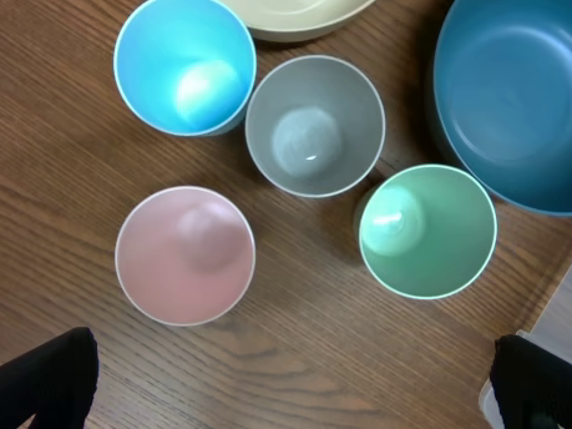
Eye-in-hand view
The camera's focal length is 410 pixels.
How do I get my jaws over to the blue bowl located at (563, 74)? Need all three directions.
The move is 20.3 cm right, 2.8 cm up and 25.0 cm forward.

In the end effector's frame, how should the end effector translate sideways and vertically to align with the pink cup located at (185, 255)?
To line the gripper up with the pink cup located at (185, 255) in its own frame, it should move 8.2 cm left and 8.8 cm down.

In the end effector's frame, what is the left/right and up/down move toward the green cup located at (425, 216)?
Aligning the claw with the green cup located at (425, 216) in the gripper's frame takes 9.5 cm right and 6.8 cm down.

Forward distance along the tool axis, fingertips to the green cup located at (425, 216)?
19.9 cm.

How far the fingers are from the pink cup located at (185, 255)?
About 21.3 cm.

